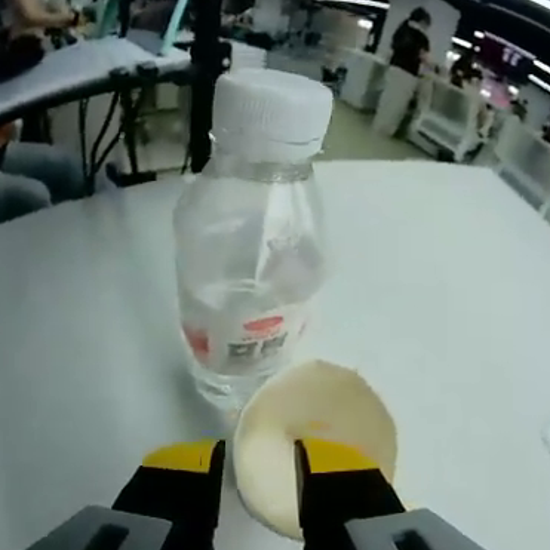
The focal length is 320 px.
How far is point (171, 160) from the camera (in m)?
1.672
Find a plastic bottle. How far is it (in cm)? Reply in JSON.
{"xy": [248, 220], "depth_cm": 8.8}
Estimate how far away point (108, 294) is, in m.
0.238
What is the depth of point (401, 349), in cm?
23.8
